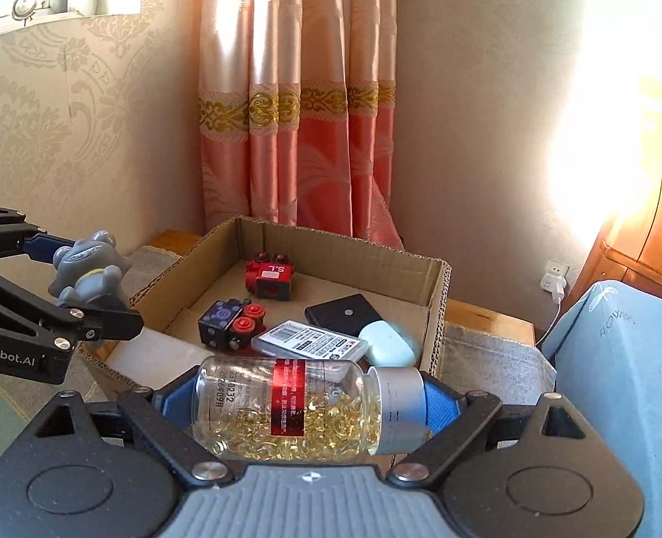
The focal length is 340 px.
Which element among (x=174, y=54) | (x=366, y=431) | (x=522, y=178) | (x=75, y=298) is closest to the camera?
(x=366, y=431)

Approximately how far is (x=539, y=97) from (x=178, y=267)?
0.967m

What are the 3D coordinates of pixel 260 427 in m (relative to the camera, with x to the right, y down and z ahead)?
(-0.024, 0.054, 0.106)

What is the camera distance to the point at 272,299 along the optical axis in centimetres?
36.5

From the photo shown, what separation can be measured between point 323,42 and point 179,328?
20.35 inches

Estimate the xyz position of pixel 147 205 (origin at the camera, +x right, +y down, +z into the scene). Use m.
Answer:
(-0.282, -0.104, 0.469)

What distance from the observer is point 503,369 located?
321mm

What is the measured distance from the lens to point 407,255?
352 mm

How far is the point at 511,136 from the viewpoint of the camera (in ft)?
2.679

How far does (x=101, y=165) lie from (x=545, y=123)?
1.026 metres

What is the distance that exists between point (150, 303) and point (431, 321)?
264 millimetres

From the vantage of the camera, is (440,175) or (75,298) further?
(440,175)

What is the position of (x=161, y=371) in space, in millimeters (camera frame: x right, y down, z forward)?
(-127, 76, 226)

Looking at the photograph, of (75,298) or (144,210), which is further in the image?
(144,210)

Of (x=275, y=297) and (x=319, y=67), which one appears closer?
(x=275, y=297)

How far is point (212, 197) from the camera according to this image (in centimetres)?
55.9

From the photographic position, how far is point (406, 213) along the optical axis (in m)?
1.039

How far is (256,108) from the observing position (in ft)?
1.453

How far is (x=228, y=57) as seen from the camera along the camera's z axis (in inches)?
15.76

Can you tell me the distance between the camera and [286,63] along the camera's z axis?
1.428ft

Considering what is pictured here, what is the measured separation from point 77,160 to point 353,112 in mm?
522

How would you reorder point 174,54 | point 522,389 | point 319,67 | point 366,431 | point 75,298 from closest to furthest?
point 366,431 < point 75,298 < point 522,389 < point 174,54 < point 319,67

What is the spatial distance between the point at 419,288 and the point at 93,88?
0.468 metres
